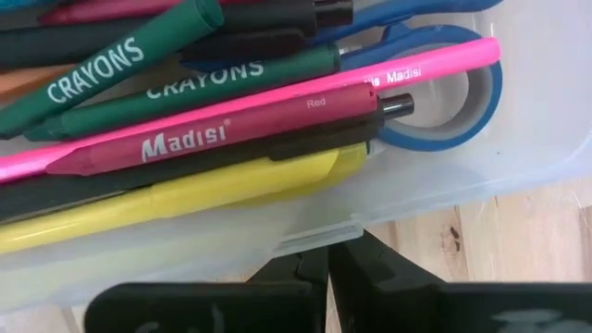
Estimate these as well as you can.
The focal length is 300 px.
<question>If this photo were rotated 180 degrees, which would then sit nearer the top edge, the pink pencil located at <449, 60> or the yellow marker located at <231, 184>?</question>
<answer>The yellow marker</answer>
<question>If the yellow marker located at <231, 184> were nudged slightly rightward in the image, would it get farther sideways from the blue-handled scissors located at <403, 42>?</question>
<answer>No</answer>
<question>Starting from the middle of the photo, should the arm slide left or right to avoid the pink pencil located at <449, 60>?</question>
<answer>Left</answer>
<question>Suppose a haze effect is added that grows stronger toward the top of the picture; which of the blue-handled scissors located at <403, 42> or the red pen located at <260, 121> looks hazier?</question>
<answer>The blue-handled scissors</answer>
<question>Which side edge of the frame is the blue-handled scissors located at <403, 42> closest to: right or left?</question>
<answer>Right</answer>
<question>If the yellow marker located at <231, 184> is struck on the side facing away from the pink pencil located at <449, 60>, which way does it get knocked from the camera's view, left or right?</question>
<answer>Right</answer>
